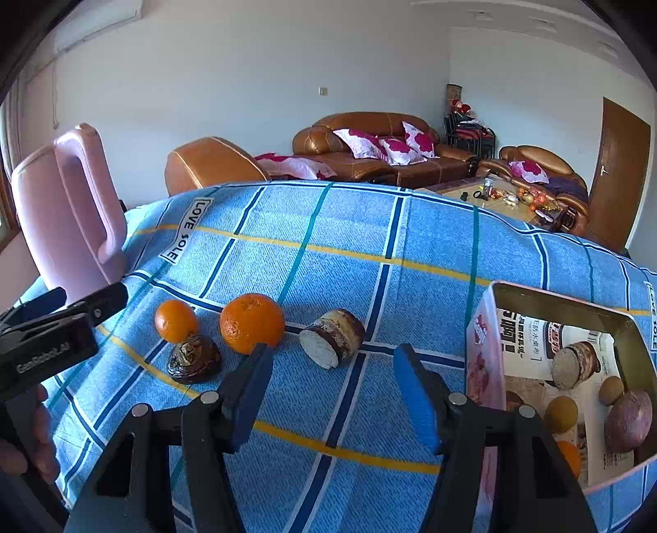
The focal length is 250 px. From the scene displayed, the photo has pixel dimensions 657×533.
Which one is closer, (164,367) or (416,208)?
(164,367)

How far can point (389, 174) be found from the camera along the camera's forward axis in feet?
5.959

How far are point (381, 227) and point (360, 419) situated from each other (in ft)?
0.531

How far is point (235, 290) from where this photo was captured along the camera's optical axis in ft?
0.720

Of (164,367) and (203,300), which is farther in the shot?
(203,300)

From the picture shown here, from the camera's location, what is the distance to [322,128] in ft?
6.667

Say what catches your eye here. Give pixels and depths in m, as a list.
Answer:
- pink tin box (485,349): 0.128 m
- blue checked cloth (370,230): 0.225 m
- dark brown wrinkled fruit (194,360): 0.145 m

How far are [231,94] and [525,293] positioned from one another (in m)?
2.334

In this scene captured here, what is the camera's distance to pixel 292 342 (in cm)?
17.9

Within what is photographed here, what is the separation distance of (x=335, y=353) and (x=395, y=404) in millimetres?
49

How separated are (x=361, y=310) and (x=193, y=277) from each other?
6.69 inches

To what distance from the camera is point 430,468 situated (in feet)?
0.340

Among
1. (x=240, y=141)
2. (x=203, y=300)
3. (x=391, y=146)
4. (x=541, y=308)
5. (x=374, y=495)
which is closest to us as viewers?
(x=374, y=495)

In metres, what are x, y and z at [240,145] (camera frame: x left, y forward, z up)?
(0.792, 1.876, 1.199)

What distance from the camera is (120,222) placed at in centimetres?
19.8

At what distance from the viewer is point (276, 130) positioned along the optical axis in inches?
78.41

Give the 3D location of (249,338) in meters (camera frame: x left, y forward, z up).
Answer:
(0.053, 0.155, -0.036)

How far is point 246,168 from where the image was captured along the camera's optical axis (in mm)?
890
